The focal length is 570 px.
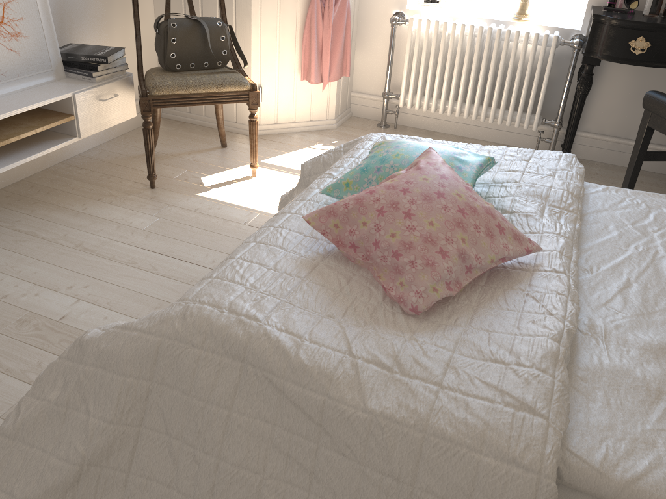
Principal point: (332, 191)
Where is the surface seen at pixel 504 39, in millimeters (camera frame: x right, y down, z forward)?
(916, -816, 3069)

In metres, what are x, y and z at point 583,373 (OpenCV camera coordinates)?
(0.43, 0.31, 0.97)

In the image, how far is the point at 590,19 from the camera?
2863 mm

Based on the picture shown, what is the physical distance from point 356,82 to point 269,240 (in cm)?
248

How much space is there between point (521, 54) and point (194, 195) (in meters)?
1.84

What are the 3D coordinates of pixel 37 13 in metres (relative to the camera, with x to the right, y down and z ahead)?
(-1.20, -0.72, 2.33)

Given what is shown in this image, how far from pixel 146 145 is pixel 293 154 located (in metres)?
0.81

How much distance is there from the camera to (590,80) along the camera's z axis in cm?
280

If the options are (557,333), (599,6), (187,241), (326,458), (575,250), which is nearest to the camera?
(326,458)

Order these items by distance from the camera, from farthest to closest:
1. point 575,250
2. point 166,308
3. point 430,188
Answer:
point 575,250 → point 430,188 → point 166,308

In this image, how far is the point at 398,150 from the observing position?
4.80 ft

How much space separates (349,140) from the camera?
3.29 m

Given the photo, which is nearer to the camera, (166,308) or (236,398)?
(236,398)

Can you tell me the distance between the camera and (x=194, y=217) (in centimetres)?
236

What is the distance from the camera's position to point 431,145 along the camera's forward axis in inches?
58.9

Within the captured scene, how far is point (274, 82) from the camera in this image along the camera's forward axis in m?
3.18

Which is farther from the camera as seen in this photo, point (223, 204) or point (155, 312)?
point (223, 204)

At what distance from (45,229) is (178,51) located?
3.01 feet

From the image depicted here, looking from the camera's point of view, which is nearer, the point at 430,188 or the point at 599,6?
the point at 430,188

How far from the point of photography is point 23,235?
7.08 ft

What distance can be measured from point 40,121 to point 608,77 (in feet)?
9.07

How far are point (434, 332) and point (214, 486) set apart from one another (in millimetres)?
452

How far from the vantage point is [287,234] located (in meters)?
1.30
